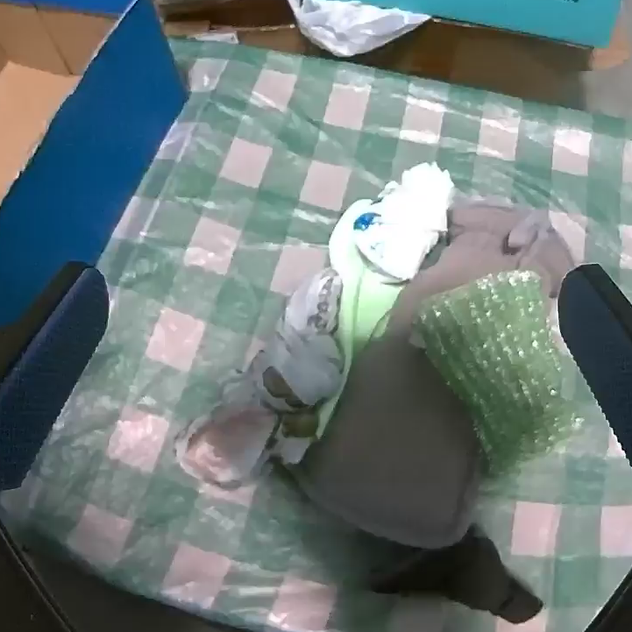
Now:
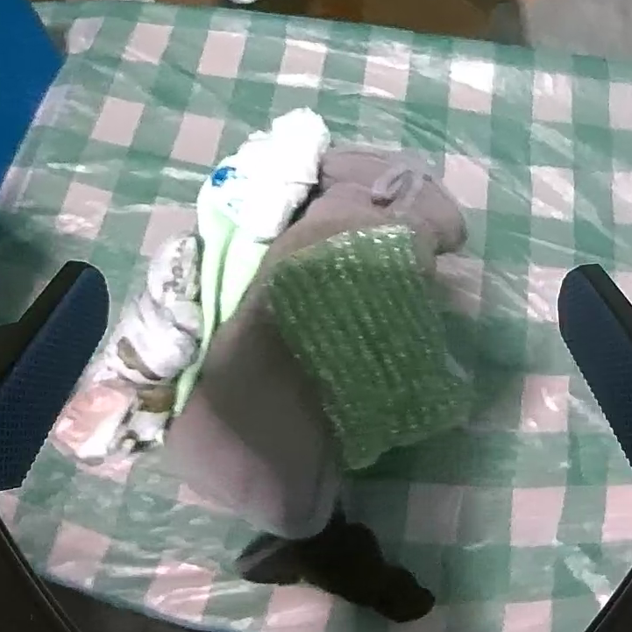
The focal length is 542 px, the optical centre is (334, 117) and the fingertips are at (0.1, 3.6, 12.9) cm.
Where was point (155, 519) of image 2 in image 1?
[280, 540]
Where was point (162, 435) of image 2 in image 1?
[302, 459]
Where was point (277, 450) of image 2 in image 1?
[421, 470]
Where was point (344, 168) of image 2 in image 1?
[473, 219]
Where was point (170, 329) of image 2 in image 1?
[316, 360]
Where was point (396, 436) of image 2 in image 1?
[527, 455]
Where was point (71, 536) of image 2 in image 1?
[191, 558]
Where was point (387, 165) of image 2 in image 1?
[517, 217]
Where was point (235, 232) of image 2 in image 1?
[365, 273]
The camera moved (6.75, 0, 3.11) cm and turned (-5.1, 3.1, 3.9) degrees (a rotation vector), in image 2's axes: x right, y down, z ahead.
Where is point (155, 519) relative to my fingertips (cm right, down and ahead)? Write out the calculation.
In image 1: (280, 540)
Lens distortion: too large to triangulate
Depth ~ 21.7 cm
Right of the camera ~ -9.5 cm
Down from the camera ~ 21.3 cm
Offset = (right, down, depth) - fingertips = (-9.5, 21.3, 21.7) - (0.1, 3.6, 12.9) = (-9.6, 17.7, 8.8) cm
Between the fingers? no
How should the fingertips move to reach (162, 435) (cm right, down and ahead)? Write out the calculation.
In image 1: (302, 459)
Lens distortion: too large to triangulate
Depth ~ 23.4 cm
Right of the camera ~ -8.9 cm
Down from the camera ~ 16.4 cm
Offset = (right, down, depth) - fingertips = (-8.9, 16.4, 23.4) - (0.1, 3.6, 12.9) = (-9.0, 12.8, 10.5) cm
Between the fingers? no
